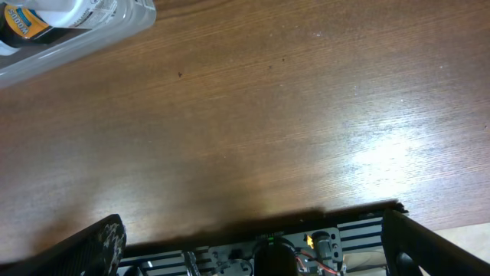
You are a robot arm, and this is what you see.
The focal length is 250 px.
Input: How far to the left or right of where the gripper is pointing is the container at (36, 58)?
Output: 27.1 centimeters left, roughly.
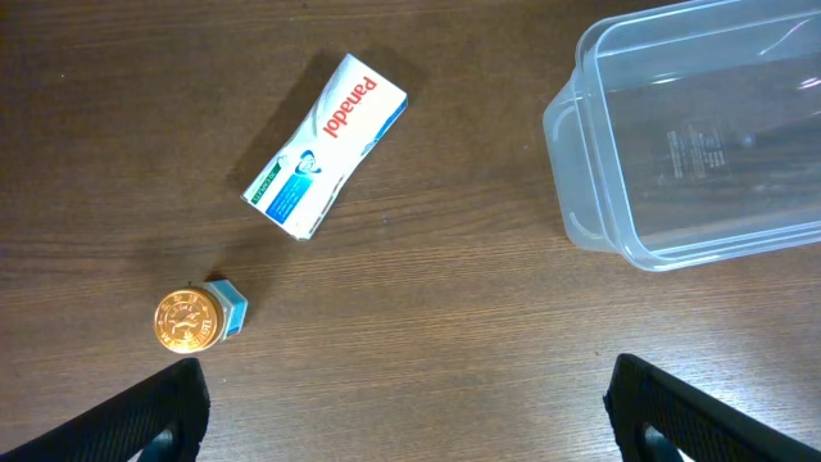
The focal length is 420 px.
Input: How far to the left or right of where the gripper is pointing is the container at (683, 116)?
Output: 20.4 centimeters right, roughly.
